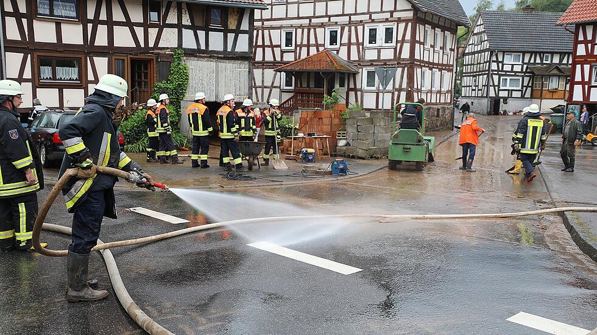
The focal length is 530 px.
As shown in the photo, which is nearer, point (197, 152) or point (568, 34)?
point (197, 152)

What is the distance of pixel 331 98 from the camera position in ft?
65.5

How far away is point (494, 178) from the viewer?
14.6 metres

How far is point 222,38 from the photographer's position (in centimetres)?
2309

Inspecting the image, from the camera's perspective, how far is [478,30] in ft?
182

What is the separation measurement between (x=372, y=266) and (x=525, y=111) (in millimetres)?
10037

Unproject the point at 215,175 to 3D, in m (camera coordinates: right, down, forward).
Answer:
(-2.11, 0.21, 13.46)

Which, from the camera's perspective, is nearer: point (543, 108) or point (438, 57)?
point (438, 57)

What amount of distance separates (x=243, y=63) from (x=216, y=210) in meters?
15.2

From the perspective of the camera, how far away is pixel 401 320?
4875mm

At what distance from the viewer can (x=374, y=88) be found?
101 ft

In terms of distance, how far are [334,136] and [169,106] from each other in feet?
22.9

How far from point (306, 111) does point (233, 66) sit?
6.60 meters

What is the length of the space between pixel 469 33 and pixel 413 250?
56913 millimetres

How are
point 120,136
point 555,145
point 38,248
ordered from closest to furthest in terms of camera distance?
1. point 38,248
2. point 120,136
3. point 555,145

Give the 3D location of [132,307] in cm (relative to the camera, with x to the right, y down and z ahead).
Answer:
(-149, 126, 474)

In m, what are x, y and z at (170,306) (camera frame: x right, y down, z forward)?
(-1.23, 1.33, 5.06)

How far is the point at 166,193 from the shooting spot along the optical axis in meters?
11.0

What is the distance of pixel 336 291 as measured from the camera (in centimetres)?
555

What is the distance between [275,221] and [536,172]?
1077 centimetres

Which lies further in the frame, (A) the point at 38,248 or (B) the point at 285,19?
(B) the point at 285,19

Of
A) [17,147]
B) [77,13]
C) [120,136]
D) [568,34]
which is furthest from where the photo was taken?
[568,34]

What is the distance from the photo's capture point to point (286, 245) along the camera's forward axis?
23.8 feet
